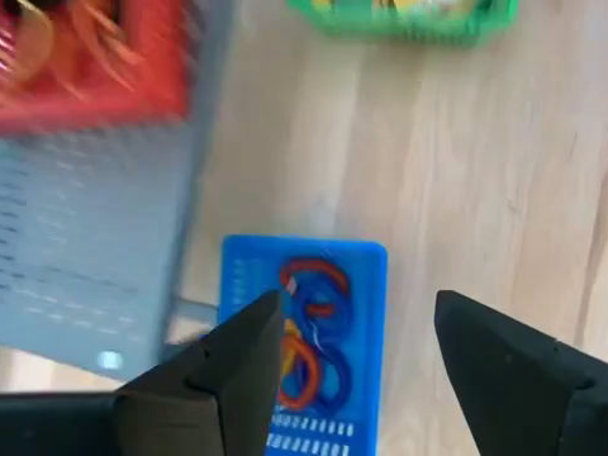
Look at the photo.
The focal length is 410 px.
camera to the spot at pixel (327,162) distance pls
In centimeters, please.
I'd say 33.1 cm.
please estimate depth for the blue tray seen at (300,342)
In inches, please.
12.3 in, roughly.
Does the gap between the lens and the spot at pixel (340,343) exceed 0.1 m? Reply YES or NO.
YES
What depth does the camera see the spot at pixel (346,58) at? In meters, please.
Depth: 0.330 m.
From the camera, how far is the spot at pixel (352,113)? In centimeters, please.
32.7 cm or so.
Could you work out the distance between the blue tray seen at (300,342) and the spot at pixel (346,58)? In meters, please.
Best guess: 0.228 m.
